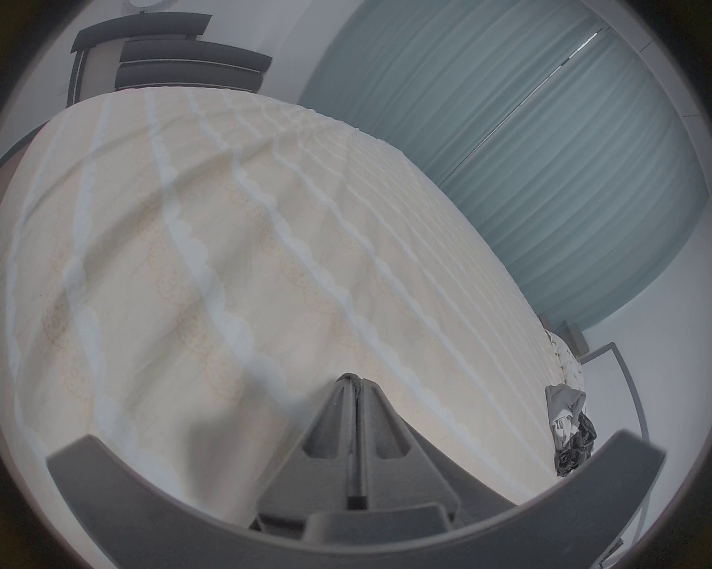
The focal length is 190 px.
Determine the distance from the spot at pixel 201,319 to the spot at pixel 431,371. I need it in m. approximately 0.187 meters
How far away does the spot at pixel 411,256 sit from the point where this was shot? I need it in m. approximately 0.263 meters
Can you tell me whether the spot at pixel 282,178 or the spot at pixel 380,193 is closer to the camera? the spot at pixel 282,178
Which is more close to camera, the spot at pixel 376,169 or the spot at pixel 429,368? the spot at pixel 429,368
